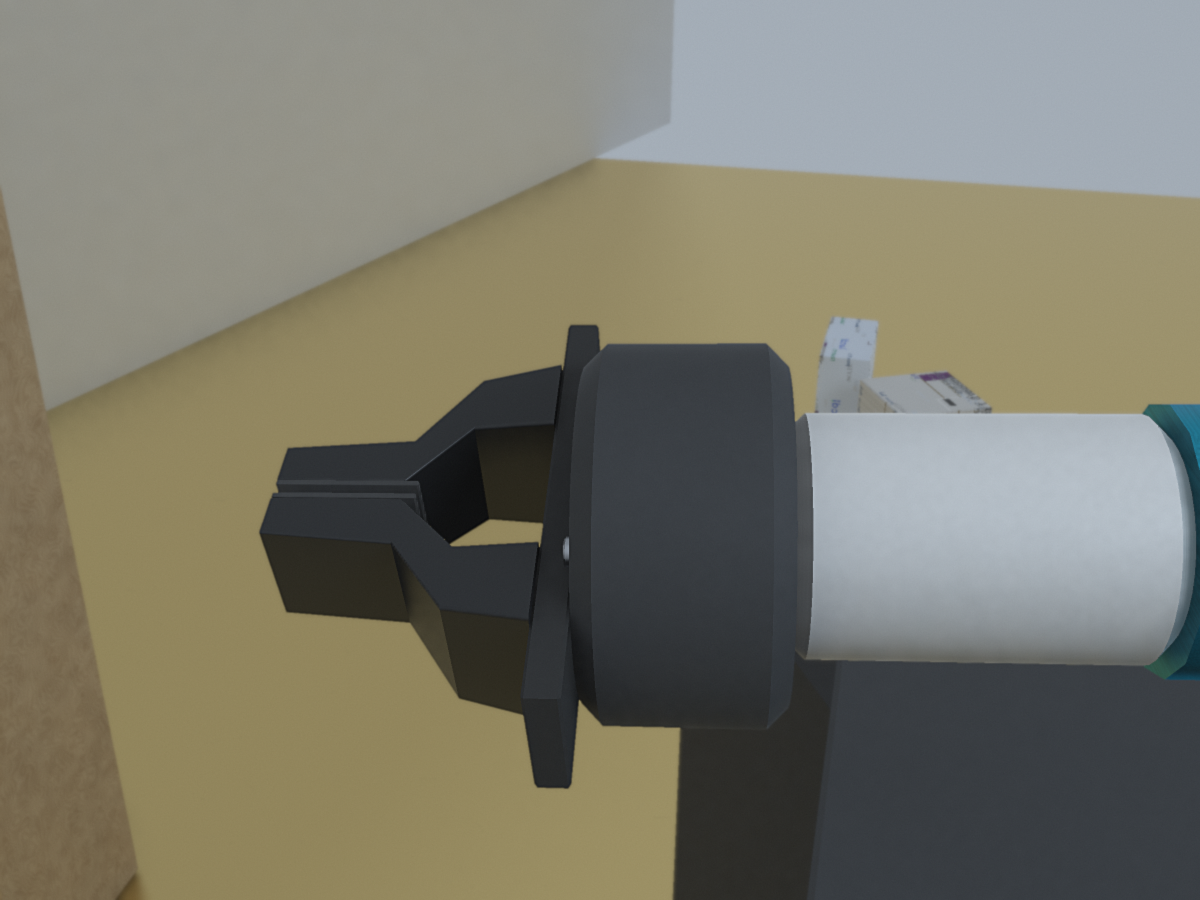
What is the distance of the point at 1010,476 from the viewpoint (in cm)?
20.7

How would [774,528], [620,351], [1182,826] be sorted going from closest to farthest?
[774,528] → [620,351] → [1182,826]

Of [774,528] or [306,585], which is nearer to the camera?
[774,528]

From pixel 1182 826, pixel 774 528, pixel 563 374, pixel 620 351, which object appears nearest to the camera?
pixel 774 528

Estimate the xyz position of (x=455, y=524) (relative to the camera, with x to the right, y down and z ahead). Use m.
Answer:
(-0.027, 0.014, 0.244)

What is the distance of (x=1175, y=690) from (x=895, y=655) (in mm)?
273

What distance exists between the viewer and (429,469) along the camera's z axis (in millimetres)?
231

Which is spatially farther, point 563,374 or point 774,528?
point 563,374

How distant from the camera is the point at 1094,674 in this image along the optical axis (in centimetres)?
45.1

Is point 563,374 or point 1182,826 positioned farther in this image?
point 1182,826

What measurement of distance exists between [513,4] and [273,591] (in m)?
2.431

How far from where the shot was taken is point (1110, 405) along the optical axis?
2.793 metres

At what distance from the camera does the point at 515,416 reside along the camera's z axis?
235mm

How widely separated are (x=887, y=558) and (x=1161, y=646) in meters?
0.047

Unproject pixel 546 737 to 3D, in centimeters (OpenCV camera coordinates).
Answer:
(-0.8, 4.3, 19.8)

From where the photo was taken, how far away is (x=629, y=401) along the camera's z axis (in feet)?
0.676

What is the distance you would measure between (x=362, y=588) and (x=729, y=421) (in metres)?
0.072

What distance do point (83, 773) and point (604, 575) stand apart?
4.607 feet

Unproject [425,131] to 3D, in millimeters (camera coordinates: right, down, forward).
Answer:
(-492, -898, 3703)

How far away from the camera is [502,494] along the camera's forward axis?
0.246 metres

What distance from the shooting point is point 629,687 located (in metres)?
0.206

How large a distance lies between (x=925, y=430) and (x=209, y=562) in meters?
2.120

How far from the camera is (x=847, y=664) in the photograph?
1.495ft
